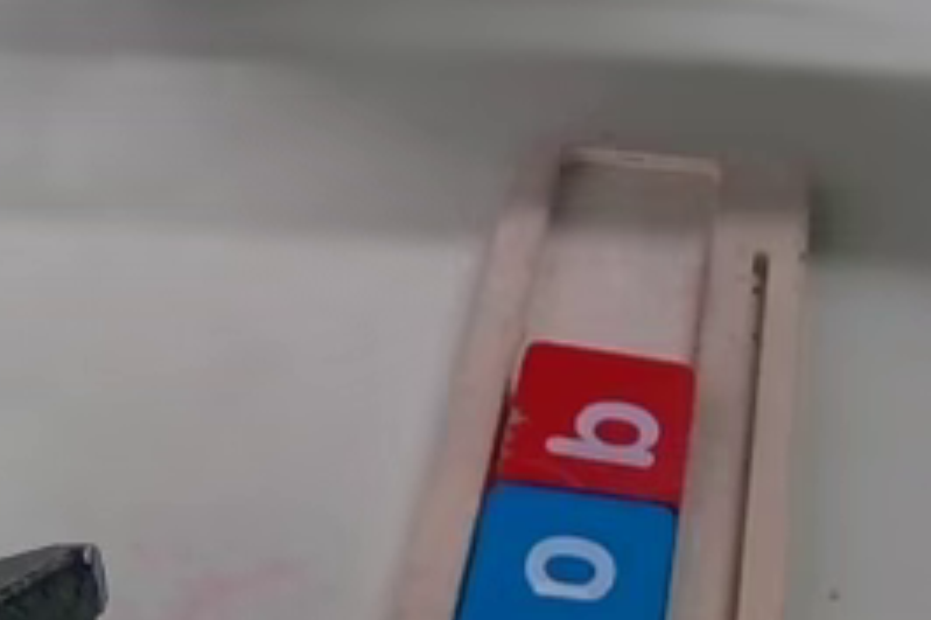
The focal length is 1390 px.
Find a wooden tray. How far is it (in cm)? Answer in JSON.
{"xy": [663, 257], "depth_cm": 26.6}
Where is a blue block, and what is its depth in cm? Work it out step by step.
Location: (568, 576)
Edge pixels: (470, 558), (667, 590)
Size in pixels = sqrt((667 - 470)**2 + (590 - 558)**2) = 200 px
Actual size ~ 3.1 cm
Distance from the camera = focal length * actual size / size in pixels = 1390 * 3.1 / 200 = 21.5 cm
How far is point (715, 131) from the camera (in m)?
0.29
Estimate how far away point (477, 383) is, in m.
0.24
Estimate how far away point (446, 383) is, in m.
0.25
